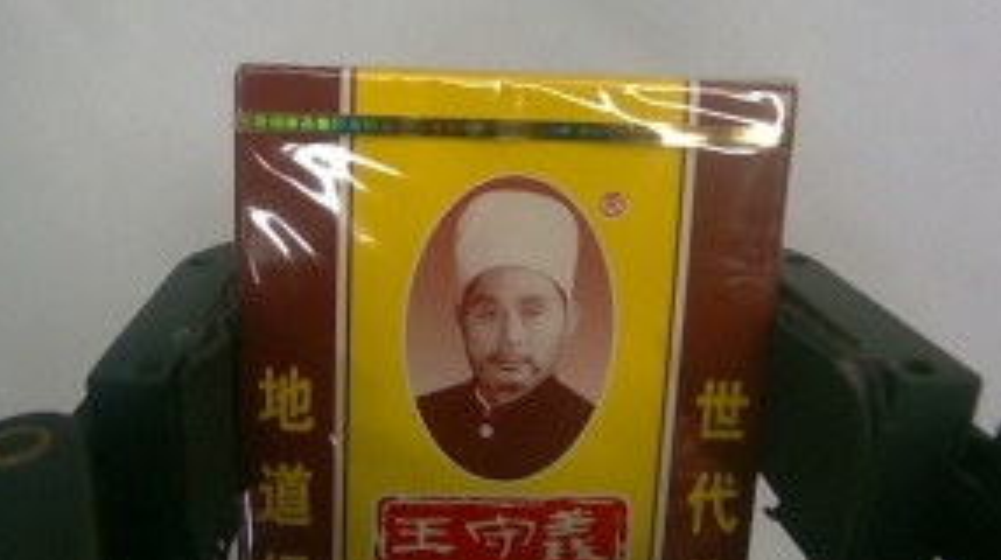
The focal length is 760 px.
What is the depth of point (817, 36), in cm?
18.1
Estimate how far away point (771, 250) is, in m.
0.081
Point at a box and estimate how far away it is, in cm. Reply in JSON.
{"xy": [509, 229], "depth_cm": 8.1}
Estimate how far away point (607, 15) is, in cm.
18.3
